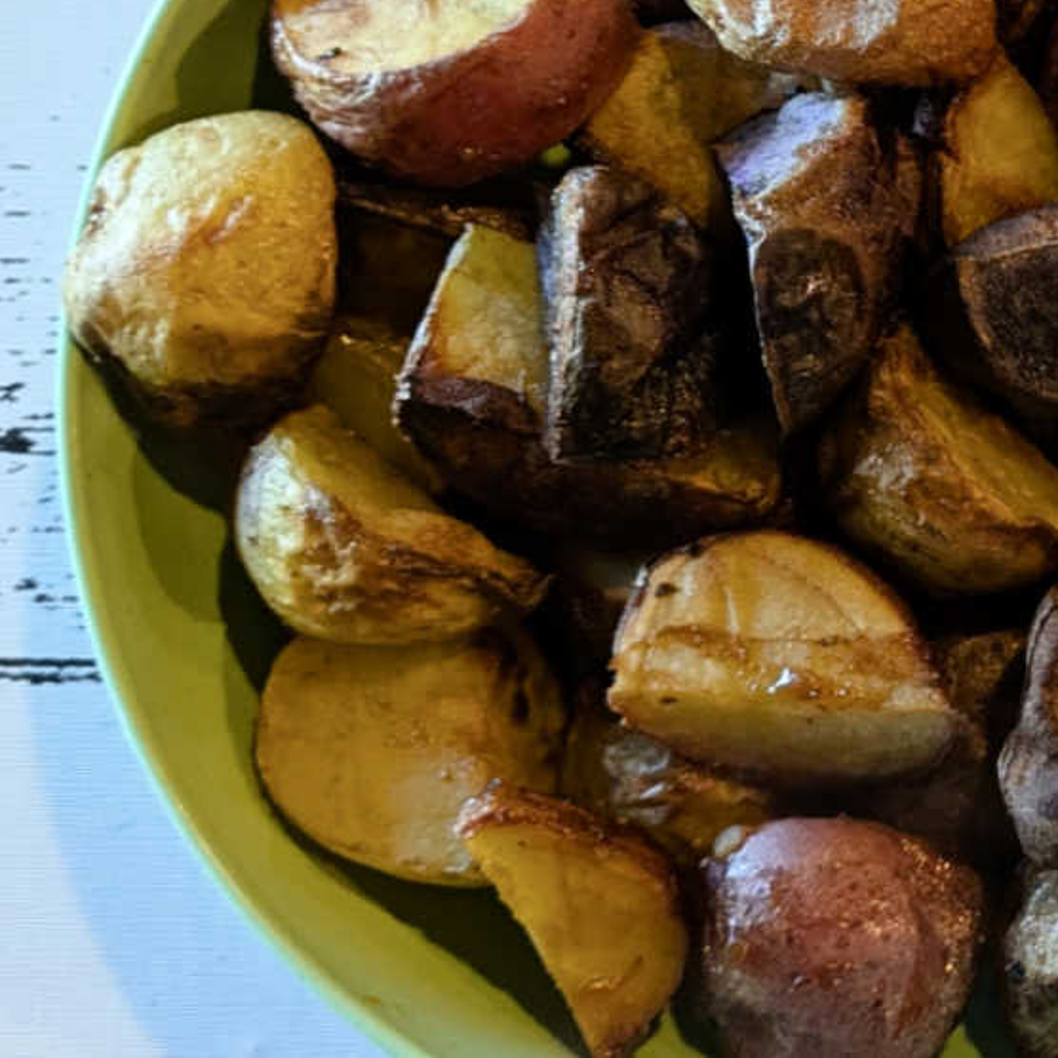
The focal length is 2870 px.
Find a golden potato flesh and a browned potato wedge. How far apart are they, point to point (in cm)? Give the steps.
Golden potato flesh: at (777, 666), depth ≈ 35.9 cm
Browned potato wedge: at (446, 48), depth ≈ 35.9 cm
Gap in the image plane ≈ 8.8 cm
Depth gap = 35.9 - 35.9 = 0.0 cm
Straight-line distance = sqrt(gap in the image plane^2 + depth gap^2) = sqrt(8.8^2 + 0.0^2) = 8.8 cm
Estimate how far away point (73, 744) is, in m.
0.415
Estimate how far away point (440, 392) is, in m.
0.355
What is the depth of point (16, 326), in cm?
41.9
